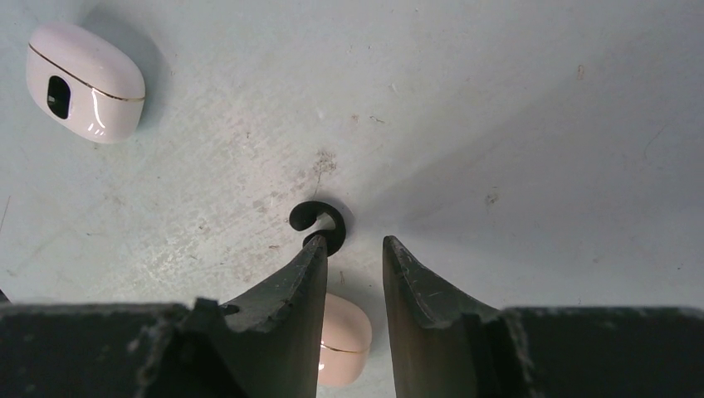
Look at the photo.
### How deep is the white case located at (94, 103) relative to the fingertips, in the gripper's pointing direction?
~4.9cm

### Is the gripper to the left of the black earbud located at (309, 211) in the image? Write 1 for yes and 0 for no.
0

### From the wrist camera view, is the white case located at (94, 103) on the gripper's left side? Write 1 for yes and 0 for no.
1

### how far ahead of the gripper tips is the black earbud located at (309, 211) along its axis
~1.9cm

